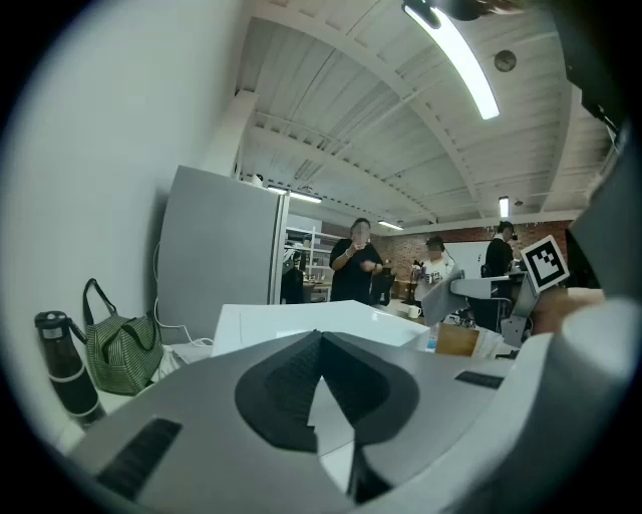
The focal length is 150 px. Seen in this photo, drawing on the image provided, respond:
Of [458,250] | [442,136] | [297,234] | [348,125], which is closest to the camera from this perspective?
[442,136]

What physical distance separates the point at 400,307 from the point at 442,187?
357.6cm

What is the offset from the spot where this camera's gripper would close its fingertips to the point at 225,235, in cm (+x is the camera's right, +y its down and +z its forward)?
(-44.1, -13.4, 50.2)

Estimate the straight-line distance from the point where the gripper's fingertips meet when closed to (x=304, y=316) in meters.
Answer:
0.30

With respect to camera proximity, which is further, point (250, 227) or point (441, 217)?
point (441, 217)

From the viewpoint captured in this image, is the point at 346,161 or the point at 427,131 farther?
the point at 346,161

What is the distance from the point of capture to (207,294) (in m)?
0.56

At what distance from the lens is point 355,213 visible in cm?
473.7

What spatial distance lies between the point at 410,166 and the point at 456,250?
1799mm

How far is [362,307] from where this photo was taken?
19.34 inches

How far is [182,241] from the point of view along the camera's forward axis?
1.624ft

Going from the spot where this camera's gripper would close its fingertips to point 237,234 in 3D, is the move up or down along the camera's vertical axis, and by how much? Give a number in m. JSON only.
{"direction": "up", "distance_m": 0.141}

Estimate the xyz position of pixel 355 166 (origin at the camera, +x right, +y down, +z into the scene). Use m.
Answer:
(0.639, -1.641, 2.581)

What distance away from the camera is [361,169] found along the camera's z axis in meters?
2.64

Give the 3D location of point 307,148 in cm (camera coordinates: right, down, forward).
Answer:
(-22.3, -167.0, 211.1)

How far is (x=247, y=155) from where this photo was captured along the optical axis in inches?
92.77

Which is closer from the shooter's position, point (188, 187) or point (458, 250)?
point (188, 187)

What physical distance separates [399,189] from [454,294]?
3678 millimetres

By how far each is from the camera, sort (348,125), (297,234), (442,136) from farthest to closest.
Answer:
(297,234) → (348,125) → (442,136)

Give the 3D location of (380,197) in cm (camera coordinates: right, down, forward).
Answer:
(153.5, -145.9, 365.4)

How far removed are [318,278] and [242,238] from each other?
2687mm

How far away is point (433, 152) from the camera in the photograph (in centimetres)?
175.8

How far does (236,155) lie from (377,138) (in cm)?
187.4

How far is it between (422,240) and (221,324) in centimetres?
588.6

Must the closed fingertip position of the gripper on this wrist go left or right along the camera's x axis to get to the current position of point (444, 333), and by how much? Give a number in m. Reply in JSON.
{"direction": "right", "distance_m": 0.863}

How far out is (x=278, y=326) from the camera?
30.6 cm

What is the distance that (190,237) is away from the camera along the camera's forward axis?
51.7cm
